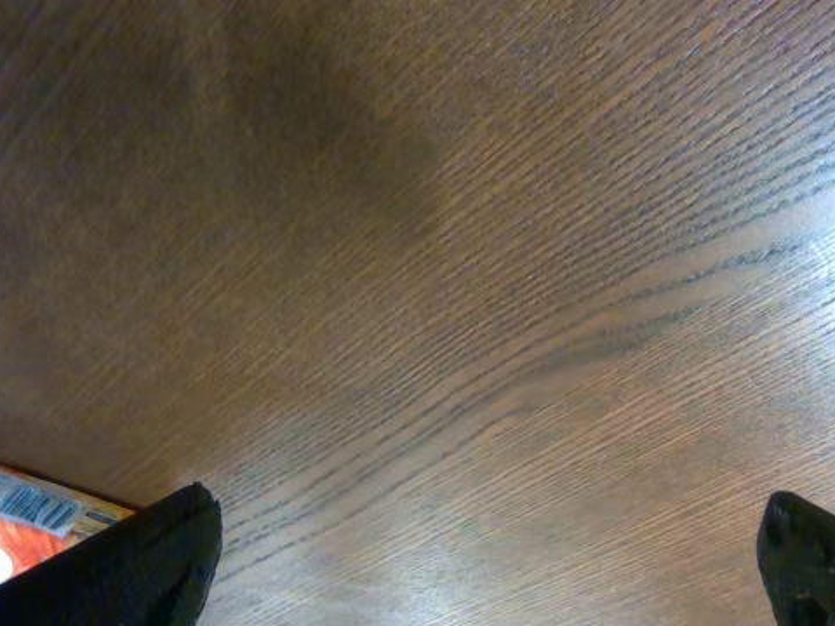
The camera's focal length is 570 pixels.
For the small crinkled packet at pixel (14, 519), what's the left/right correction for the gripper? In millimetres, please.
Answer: 185 mm left
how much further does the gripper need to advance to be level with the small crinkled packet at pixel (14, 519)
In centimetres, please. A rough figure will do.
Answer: 9 cm
